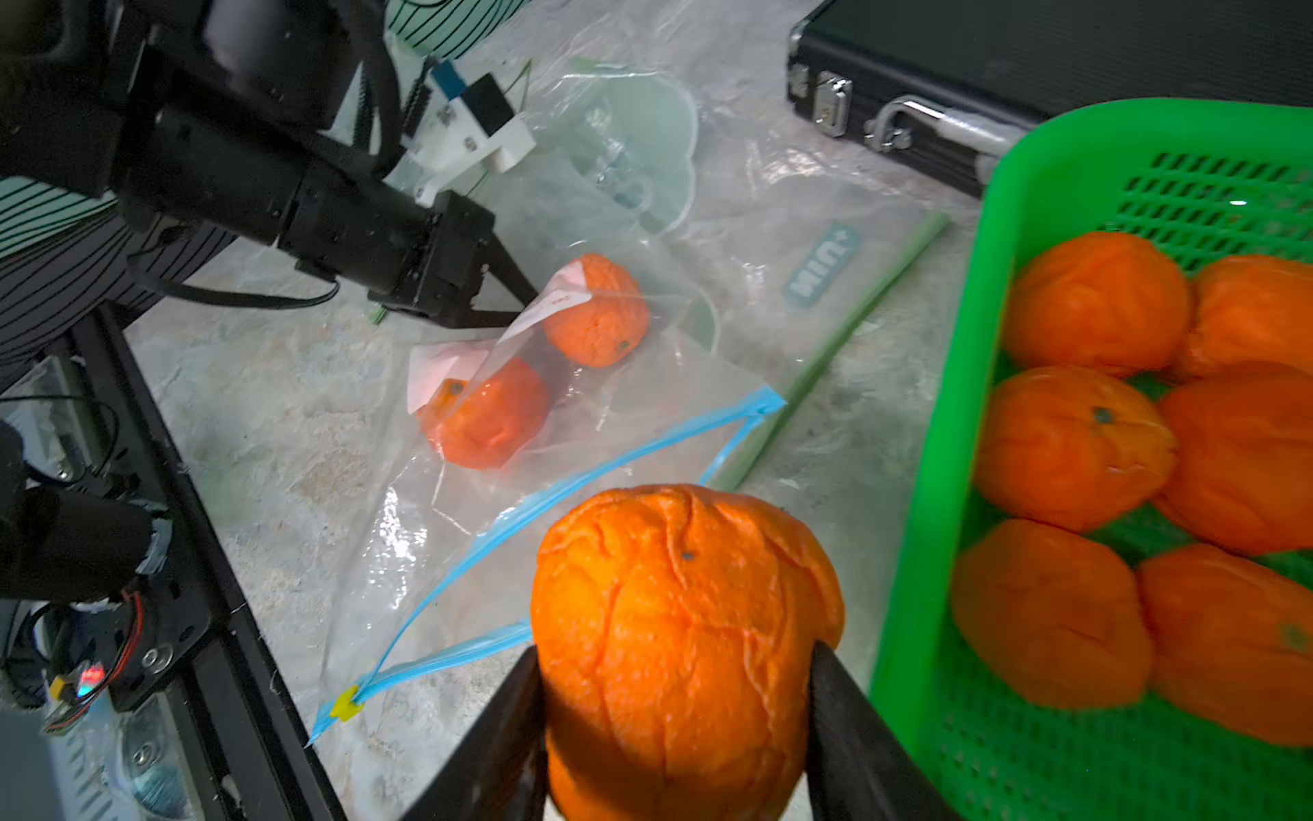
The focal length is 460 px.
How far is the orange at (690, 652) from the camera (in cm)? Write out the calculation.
True span: about 5.0 cm
Edges: (537, 652), (812, 652)
Apparent span = 812 - 537 = 275 px
Depth = focal length * true span / apparent span = 460 * 5.0 / 275 = 8.4 cm
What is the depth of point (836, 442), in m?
0.278
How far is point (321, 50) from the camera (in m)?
0.191
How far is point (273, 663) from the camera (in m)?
0.284
